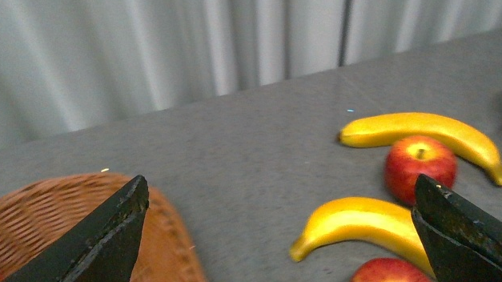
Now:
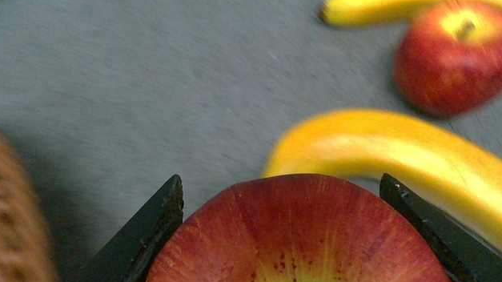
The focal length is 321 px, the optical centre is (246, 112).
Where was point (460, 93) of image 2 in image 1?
hidden
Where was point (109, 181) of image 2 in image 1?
[202, 232]
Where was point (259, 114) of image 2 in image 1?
[297, 198]
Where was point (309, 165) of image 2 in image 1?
[329, 227]
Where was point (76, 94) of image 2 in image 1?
[179, 177]
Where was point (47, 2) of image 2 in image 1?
[157, 117]
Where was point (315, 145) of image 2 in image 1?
[333, 215]
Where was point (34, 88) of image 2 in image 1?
[152, 172]
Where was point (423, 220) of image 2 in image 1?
on the gripper
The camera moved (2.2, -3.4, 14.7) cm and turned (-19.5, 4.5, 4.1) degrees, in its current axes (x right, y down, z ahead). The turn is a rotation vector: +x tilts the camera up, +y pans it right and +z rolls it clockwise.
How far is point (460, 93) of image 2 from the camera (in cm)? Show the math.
Same point in image 1: hidden, so can't triangulate
Estimated depth ≈ 19.0 cm
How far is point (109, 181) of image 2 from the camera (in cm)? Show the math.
Same point in image 1: (202, 232)
Lens distortion: small
Corrected for the turn = (202, 232) rotated by (19.5, -4.5, -4.1) degrees = (184, 122)
Disparity in x = 184 - 109 = 75 px
Pixels from centre = 184 - 246 = -62 px
Depth = (focal length × move right - pixels from centre × move ahead) / disparity = (321 × 2.2 - (-62) × 14.7) / 75 = (706.2 - (-911.4)) / 75 = 1617.6 / 75 = 21.6 cm
